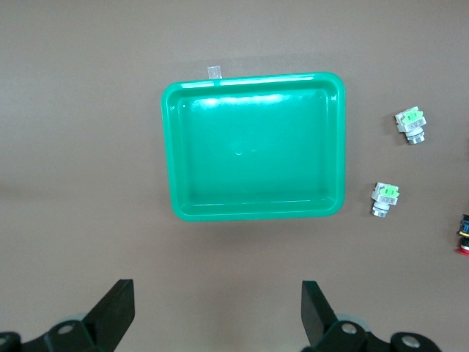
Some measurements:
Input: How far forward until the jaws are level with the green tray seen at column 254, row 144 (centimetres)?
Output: About 40.4 centimetres.
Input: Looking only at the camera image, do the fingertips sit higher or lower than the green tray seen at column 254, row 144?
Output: Lower.
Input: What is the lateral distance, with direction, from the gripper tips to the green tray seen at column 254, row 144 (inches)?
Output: Right 1.8 inches.
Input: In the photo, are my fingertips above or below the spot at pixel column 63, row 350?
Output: Above.
